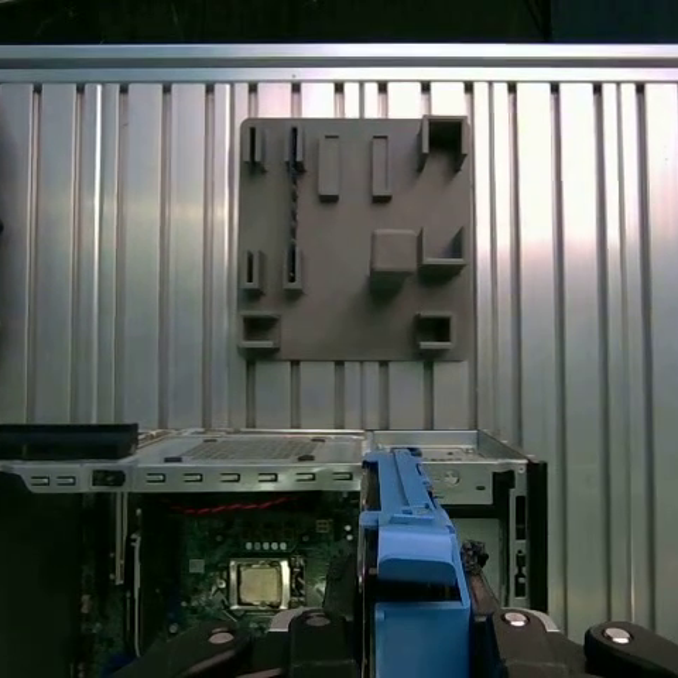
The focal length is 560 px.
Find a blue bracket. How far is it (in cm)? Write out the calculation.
Location: (424, 632)
Edges: (376, 568), (459, 559)
Apparent span = √((459 − 376)² + (568 − 559)²) = 83 px
True span ≈ 1.9 cm
Distance from the camera = focal length × true span / apparent span = 560 × 1.9 / 83 = 12.8 cm
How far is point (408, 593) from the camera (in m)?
0.126
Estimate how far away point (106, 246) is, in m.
0.503
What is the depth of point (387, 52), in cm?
51.2
